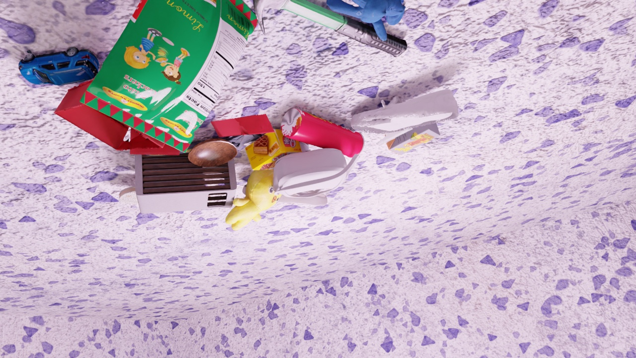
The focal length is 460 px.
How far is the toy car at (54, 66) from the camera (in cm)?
74.9
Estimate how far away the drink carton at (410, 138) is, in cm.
119.2
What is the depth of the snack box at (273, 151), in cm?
110.4
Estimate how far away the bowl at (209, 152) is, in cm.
105.9
